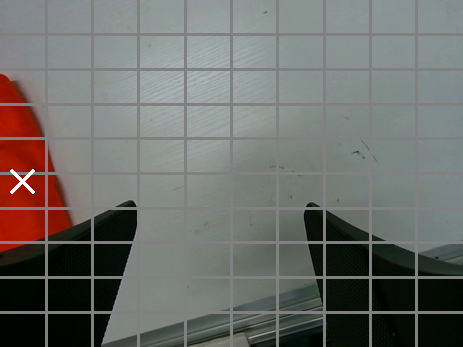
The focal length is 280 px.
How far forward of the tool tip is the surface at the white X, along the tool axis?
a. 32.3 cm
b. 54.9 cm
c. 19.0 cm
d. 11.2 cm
d
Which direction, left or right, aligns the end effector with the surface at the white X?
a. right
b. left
b
